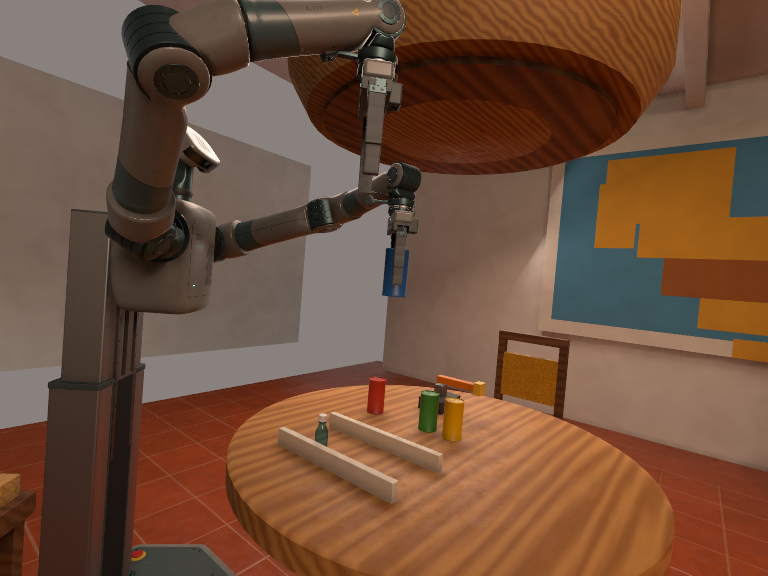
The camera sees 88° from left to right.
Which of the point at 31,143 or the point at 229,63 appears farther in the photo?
the point at 31,143

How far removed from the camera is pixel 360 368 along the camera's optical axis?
17.663 feet

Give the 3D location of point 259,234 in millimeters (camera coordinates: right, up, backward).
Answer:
(-397, 171, -1260)

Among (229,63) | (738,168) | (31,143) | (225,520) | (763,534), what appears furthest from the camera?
(31,143)

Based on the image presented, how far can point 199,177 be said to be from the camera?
17.748 ft

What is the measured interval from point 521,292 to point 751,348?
1.868 meters

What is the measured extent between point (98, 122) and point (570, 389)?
19.294 feet

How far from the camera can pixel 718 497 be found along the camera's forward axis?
258.6 cm

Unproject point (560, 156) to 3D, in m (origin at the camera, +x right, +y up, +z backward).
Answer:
(0.576, 0.429, -1.289)

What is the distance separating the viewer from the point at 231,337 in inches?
235.21

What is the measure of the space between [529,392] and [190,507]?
195.5 centimetres

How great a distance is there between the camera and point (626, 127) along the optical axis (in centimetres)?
107.2

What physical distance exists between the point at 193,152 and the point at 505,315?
3.868 meters

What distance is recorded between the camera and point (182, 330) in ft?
17.694

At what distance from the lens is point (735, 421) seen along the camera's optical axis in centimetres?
317.2

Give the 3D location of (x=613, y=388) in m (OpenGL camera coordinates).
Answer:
(2.155, -0.943, -3.706)

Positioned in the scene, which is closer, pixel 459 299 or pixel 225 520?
pixel 225 520

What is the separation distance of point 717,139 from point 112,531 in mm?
4486

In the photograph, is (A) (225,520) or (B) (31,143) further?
(B) (31,143)

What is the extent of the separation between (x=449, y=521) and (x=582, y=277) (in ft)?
11.600

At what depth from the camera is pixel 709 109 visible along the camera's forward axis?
131.11 inches

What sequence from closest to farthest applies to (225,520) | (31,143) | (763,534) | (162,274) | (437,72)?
(437,72) → (162,274) → (225,520) → (763,534) → (31,143)

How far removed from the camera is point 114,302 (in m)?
1.039
